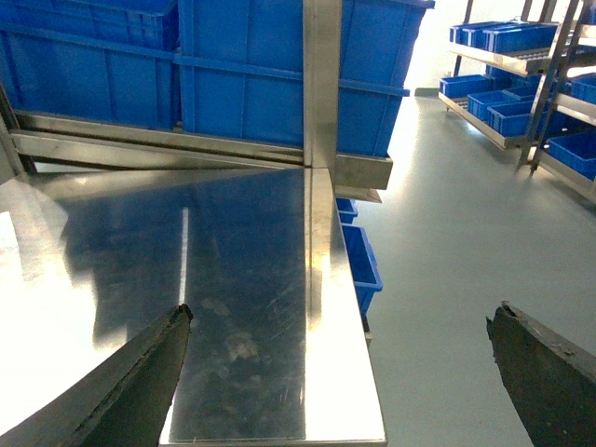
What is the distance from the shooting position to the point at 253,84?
0.751 m

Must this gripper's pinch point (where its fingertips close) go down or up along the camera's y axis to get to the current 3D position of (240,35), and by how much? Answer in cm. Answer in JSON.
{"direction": "up", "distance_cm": 39.7}

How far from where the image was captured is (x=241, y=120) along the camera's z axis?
0.792 m

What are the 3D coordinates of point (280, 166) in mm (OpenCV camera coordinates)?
(-48, -137, 775)

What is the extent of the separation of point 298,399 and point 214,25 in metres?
0.675

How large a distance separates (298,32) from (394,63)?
19.7cm

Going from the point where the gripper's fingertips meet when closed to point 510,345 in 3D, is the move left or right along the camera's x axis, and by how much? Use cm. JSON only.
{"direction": "right", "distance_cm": 4.1}

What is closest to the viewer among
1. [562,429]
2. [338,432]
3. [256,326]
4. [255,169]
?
[562,429]

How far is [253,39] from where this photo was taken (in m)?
0.710

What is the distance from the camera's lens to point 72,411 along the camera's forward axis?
0.066m

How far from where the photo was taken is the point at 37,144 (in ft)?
2.412

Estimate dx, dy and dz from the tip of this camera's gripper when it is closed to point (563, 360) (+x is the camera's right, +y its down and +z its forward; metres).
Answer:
(0.043, 0.003, -0.027)

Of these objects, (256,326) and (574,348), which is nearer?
(574,348)

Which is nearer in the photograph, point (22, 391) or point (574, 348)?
point (574, 348)

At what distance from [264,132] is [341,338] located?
0.552 meters

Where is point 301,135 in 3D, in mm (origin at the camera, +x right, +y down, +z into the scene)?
(-6, -209, 806)

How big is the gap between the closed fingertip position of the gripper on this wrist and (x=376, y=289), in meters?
1.014

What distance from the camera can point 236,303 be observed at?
16.43 inches

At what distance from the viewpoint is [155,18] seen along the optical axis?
731mm

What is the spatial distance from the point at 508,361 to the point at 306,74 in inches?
25.86

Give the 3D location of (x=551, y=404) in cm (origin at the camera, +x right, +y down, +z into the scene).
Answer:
(5.2, 3.6, 7.8)

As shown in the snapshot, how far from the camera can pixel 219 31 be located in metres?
0.703

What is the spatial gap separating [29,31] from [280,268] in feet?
2.364

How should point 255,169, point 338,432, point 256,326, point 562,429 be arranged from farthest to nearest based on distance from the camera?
point 255,169
point 256,326
point 338,432
point 562,429

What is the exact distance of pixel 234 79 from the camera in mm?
747

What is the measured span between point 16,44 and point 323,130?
0.644 meters

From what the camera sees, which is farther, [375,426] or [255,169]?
[255,169]
